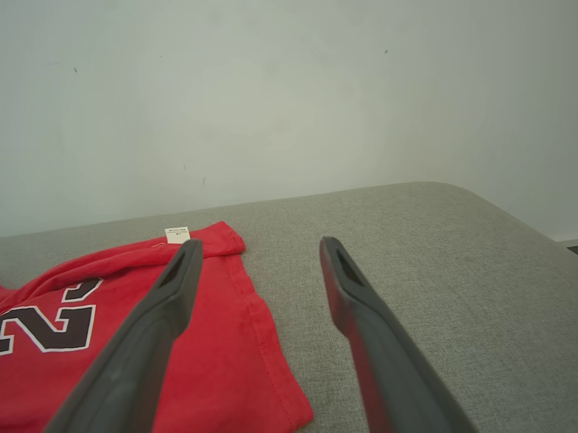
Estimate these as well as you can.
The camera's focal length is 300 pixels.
shallower of pixel column 20, row 125 and pixel column 58, row 284: pixel column 58, row 284
depth to pixel column 233, row 167 (inches): 23.7
viewer distance to pixel column 312, row 255 (inches): 12.3
pixel column 138, row 65 or pixel column 376, row 197 farther away: pixel column 138, row 65
pixel column 217, row 42 z distance from camera (inches): 20.4
distance between pixel column 58, row 284 and pixel column 20, row 125 (inches): 19.3
